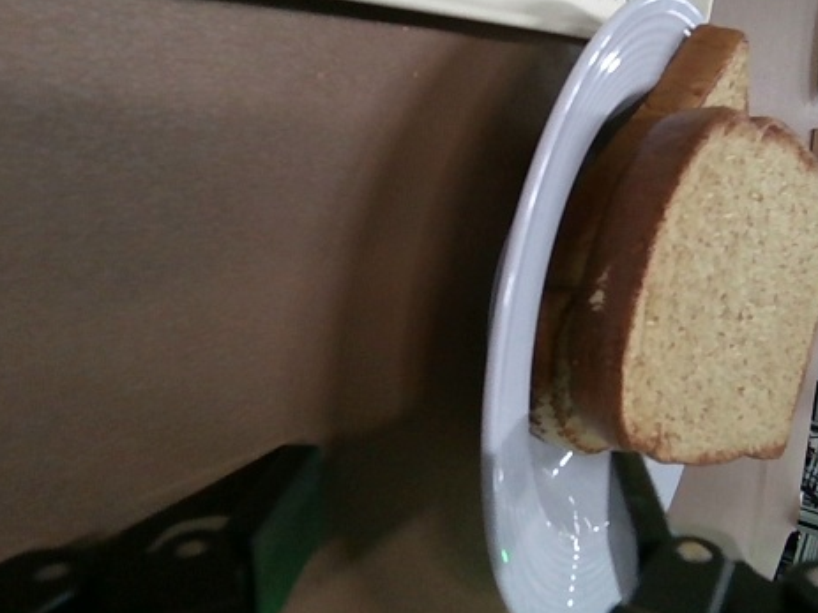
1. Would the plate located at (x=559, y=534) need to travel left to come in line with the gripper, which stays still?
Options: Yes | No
Yes
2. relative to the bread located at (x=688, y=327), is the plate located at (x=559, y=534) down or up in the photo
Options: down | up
down
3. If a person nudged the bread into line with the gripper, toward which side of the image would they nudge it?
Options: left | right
left
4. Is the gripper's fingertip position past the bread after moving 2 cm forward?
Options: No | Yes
No
